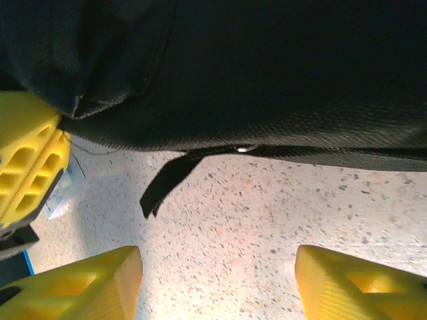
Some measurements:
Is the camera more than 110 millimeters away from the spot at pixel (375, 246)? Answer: Yep
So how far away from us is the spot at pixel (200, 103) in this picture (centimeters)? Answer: 9.1
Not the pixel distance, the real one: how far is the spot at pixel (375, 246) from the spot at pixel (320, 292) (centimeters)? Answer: 10.1
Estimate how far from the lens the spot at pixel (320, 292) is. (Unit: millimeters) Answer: 73
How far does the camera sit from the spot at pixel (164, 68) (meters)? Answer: 0.096
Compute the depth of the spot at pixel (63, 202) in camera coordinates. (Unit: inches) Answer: 14.9
